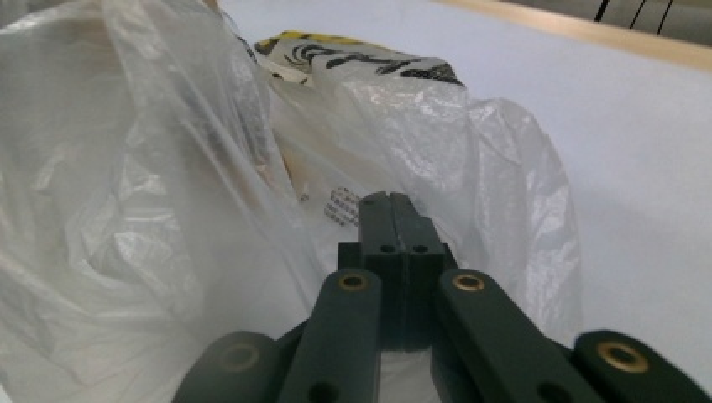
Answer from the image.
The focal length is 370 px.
**How far back from the lens is the spot at (424, 272)?
1. 129 mm
2. 48 mm
3. 79 mm**
3

**What's the depth to the spot at (219, 356)?
1. 54 mm
2. 225 mm
3. 110 mm**
1

**Less than 100 mm between the lens and the spot at (376, 247)?
1. No
2. Yes**
2

**the depth at the spot at (442, 371)?
1. 124 mm
2. 414 mm
3. 226 mm
4. 68 mm**
4

**Which one is deeper in the image, the spot at (400, 269) or the spot at (549, 361)?
1. the spot at (400, 269)
2. the spot at (549, 361)**
1

**What distance is the spot at (581, 383) from the camera at?
1. 47 mm
2. 22 mm
3. 10 mm
4. 5 mm**
1

